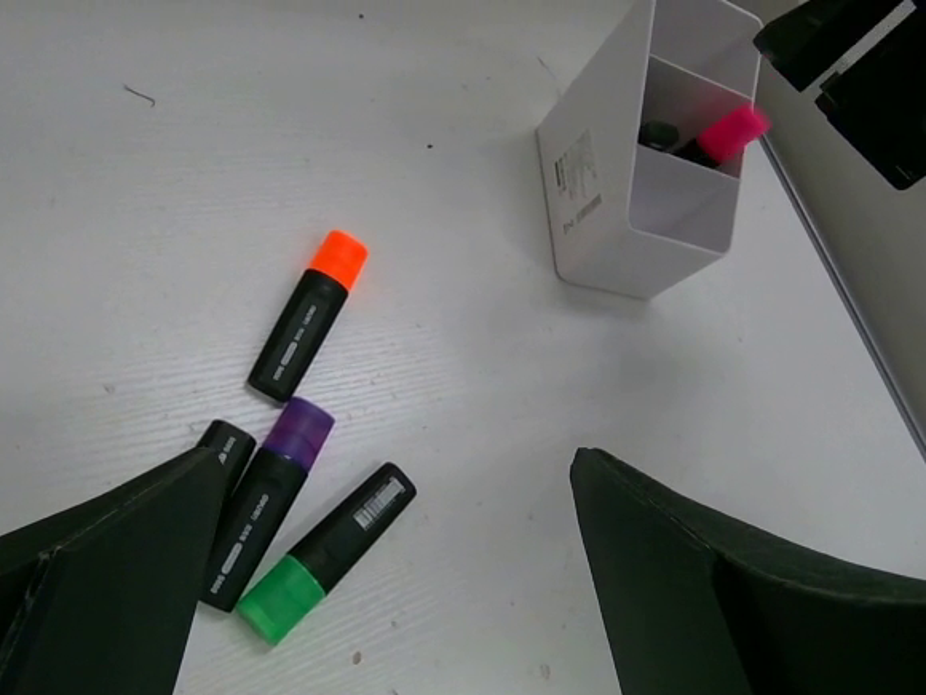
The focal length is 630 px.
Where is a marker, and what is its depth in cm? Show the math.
Position in the image: (310, 312)
Opposite edges: (286, 303), (329, 327)
Apparent size = √((329 − 286)² + (327 − 303)²) = 49 px
True size ≈ 2.6 cm
Distance from the camera = focal length × true size ÷ apparent size = 630 × 2.6 ÷ 49 = 33.4 cm
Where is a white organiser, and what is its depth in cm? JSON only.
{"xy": [612, 214], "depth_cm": 39.1}
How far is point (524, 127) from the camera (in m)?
0.482
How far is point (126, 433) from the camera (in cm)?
28.7
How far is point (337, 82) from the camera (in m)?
0.414
